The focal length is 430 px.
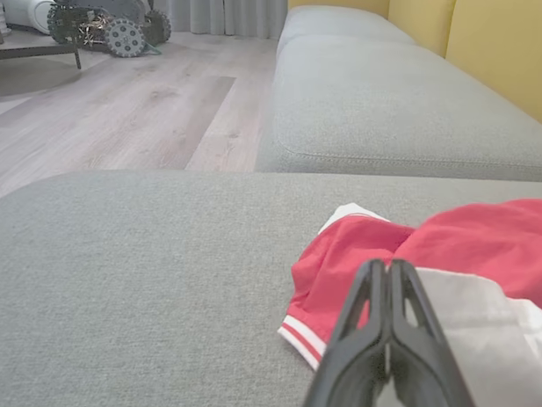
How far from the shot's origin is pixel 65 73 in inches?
92.07

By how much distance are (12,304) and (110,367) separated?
9.6cm

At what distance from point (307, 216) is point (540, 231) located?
19.4cm

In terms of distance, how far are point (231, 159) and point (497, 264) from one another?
1262mm

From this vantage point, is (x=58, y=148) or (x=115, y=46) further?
(x=115, y=46)

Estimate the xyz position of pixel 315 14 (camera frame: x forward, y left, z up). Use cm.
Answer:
(214.7, -22.1, 91.4)

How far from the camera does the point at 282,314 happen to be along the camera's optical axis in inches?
10.79

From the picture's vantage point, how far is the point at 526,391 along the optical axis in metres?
0.134

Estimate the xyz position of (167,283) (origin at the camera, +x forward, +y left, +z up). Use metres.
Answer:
(0.311, 0.067, -0.054)

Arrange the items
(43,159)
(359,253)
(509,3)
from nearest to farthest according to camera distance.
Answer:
(359,253), (509,3), (43,159)

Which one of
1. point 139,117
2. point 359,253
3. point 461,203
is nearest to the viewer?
point 359,253

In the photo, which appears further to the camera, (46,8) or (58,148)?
(46,8)

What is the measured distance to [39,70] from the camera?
2.365m

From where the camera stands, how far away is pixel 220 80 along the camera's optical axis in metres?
2.364

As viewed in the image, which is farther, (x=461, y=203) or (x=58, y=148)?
(x=58, y=148)

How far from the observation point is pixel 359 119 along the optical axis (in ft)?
2.301

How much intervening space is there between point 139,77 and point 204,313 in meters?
2.234

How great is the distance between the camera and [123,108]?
6.214 feet

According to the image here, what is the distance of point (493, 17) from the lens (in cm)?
112.9

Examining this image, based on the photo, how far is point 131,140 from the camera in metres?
1.591

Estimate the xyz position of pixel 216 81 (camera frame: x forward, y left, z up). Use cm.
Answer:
(232.5, 25.4, 60.7)

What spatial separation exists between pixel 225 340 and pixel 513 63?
105.5 centimetres

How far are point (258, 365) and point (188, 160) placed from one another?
1.249 metres
